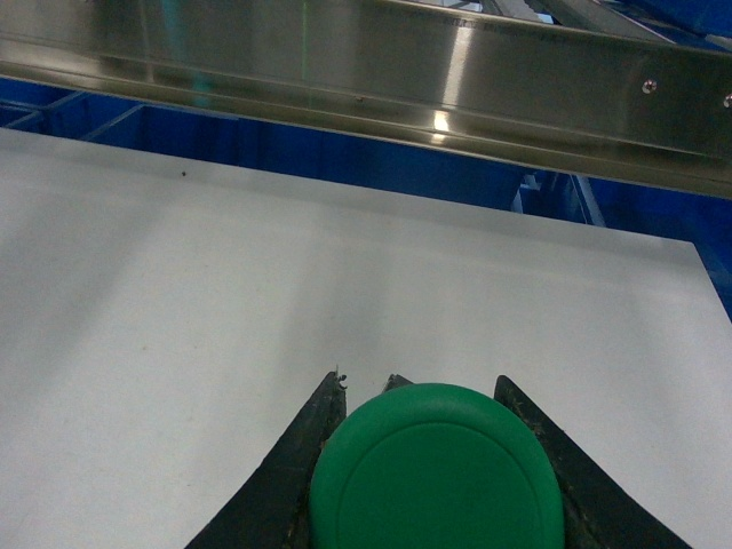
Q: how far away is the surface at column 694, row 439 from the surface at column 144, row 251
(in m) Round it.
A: 0.43 m.
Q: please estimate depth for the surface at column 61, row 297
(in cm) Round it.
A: 33 cm.
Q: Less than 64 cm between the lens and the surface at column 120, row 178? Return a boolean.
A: True
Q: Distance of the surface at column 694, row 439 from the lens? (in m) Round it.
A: 0.31 m.
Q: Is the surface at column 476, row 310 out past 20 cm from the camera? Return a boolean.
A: True
